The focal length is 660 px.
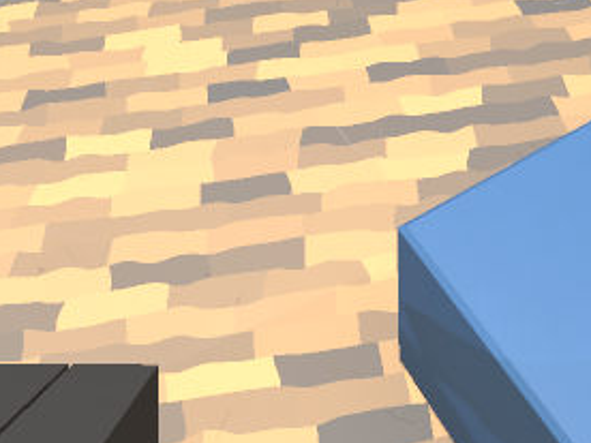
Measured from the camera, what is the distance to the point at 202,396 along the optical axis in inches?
7.44

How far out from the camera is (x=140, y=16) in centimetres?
28.0

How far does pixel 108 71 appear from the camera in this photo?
0.263 m

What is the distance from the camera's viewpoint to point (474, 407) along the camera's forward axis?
13.9cm

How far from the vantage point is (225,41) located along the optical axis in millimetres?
265

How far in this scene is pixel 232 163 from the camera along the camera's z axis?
0.231 metres

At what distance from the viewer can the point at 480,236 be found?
12.3 cm

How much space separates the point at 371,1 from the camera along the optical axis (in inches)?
10.54

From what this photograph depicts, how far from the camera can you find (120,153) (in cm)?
24.0
